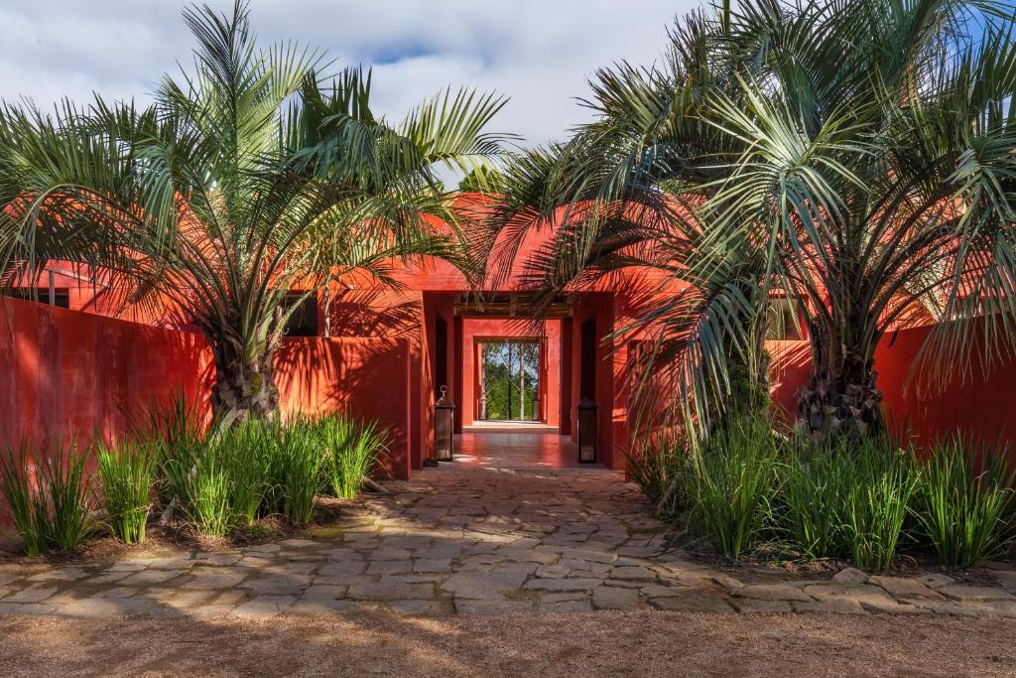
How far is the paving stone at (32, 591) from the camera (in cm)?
387.5
